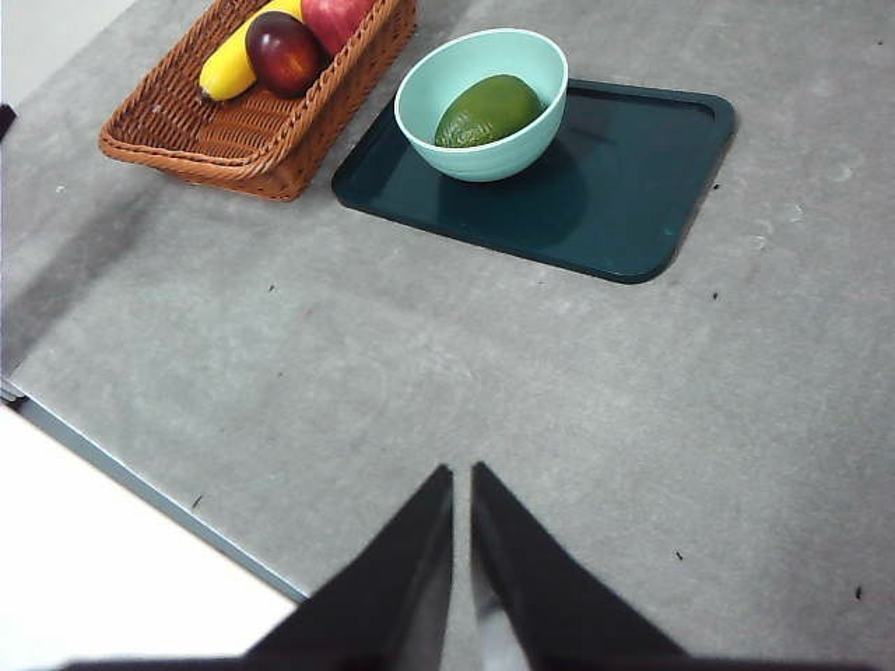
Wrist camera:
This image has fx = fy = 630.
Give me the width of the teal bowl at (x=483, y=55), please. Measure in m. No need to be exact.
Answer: About 0.12 m
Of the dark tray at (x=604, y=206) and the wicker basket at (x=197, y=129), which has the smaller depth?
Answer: The dark tray
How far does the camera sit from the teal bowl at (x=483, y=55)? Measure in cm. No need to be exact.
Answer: About 46 cm
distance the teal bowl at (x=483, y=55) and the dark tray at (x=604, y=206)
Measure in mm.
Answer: About 148 mm
